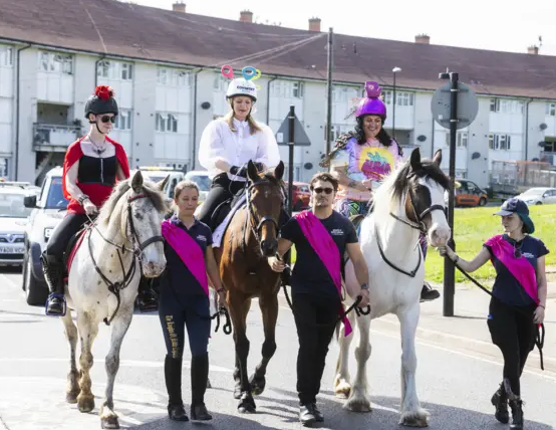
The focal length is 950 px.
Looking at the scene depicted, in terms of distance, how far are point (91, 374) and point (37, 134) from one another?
162ft

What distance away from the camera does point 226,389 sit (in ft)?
30.3

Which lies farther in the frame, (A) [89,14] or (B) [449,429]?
(A) [89,14]

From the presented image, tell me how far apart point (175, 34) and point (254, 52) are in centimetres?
621

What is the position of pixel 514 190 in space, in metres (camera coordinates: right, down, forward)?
(18.00, -1.87, 72.67)

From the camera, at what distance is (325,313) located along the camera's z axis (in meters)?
8.01

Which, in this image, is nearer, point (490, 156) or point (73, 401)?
point (73, 401)

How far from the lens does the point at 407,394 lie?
783 cm

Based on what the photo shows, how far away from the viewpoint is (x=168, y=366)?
785 cm

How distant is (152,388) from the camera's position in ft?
30.0

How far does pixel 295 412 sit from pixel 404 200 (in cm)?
208

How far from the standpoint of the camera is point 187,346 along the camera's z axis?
38.2ft

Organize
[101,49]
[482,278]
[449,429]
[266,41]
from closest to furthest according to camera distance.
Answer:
[449,429] < [482,278] < [101,49] < [266,41]

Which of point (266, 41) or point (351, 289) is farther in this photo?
point (266, 41)

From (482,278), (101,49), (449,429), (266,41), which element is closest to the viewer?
(449,429)

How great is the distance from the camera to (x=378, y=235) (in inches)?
331

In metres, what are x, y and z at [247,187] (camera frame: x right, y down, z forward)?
(-0.27, -0.24, 8.31)

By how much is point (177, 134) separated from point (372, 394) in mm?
56919

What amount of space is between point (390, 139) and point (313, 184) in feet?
6.14

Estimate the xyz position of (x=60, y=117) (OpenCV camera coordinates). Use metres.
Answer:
(-13.89, -6.25, 61.10)

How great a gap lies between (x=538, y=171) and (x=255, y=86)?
6411 centimetres

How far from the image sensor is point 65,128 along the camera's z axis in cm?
5837

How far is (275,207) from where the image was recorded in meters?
7.99
